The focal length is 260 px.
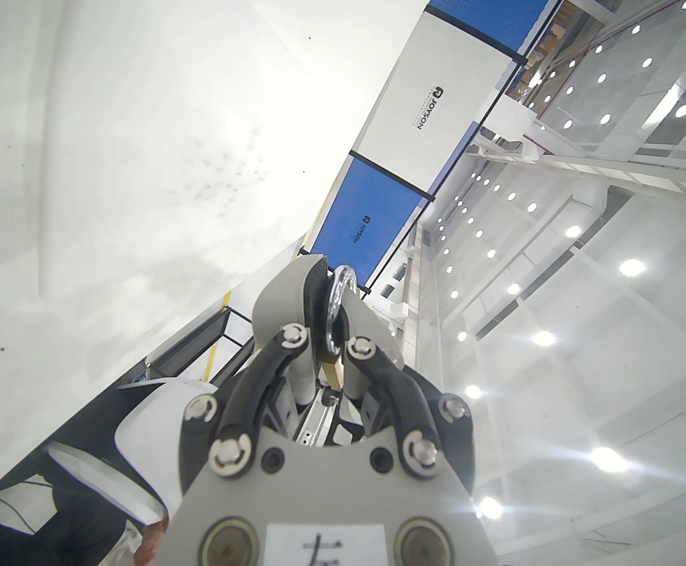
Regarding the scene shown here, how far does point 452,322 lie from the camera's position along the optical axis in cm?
1001.1

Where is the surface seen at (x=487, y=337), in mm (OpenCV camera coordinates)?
(5225, 1802, 8548)

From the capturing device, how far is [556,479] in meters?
5.815

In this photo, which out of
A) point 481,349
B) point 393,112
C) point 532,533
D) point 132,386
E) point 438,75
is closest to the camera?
point 132,386

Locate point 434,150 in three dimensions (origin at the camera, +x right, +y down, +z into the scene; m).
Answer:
(1.124, -1.496, 2.815)

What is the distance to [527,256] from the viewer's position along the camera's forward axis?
8.611 meters

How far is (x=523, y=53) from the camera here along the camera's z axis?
210.9 centimetres

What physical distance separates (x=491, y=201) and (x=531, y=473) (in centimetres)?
977.7

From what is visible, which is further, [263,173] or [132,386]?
[132,386]

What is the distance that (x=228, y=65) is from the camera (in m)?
0.163

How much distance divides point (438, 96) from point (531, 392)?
25.906ft

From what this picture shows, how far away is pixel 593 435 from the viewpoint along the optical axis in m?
5.406

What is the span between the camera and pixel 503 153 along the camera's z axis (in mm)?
9664

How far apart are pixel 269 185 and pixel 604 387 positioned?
8733mm

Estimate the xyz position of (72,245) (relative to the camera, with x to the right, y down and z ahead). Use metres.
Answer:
(-0.152, -0.023, 0.140)

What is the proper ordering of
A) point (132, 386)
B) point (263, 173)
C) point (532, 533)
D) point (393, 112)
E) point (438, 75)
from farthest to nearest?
point (532, 533), point (393, 112), point (438, 75), point (132, 386), point (263, 173)

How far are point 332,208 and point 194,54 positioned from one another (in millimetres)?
3529

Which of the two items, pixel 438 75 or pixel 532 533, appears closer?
pixel 438 75

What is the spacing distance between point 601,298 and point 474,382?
4263 millimetres

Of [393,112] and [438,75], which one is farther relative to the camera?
[393,112]

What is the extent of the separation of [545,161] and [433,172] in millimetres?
8896

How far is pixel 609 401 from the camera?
212.09 inches

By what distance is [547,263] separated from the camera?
795.1 cm
